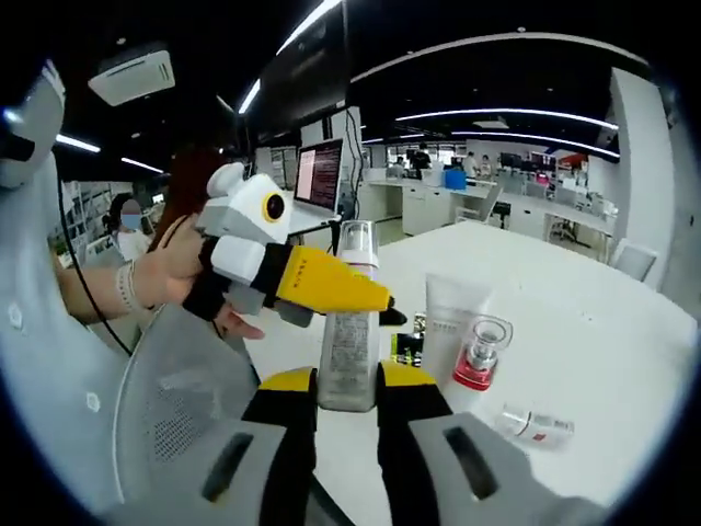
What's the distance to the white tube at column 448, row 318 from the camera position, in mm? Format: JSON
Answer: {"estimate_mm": 180}
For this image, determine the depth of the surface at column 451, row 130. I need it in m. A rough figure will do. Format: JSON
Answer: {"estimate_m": 4.85}
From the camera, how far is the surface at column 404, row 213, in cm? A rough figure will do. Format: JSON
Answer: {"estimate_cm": 313}
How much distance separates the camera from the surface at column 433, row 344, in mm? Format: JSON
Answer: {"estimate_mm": 197}
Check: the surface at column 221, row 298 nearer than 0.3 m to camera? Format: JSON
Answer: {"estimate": true}
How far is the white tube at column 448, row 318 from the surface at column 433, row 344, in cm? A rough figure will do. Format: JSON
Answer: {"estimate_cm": 3}
